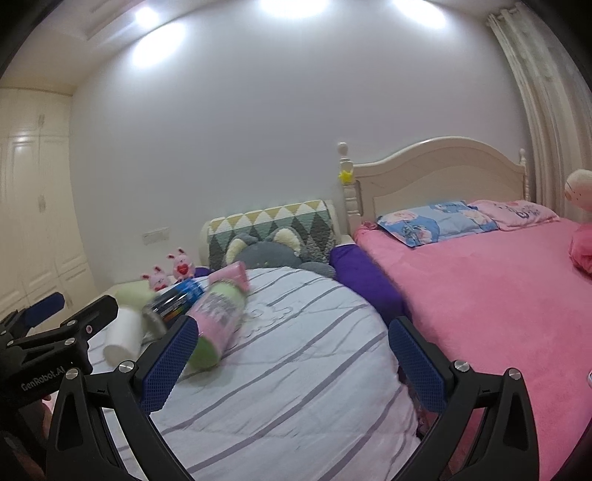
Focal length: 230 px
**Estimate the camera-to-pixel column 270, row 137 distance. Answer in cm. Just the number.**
117.6

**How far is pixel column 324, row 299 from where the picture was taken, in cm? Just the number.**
35.6

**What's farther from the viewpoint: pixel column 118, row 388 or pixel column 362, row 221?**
pixel column 362, row 221

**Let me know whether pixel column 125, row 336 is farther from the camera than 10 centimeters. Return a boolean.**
true

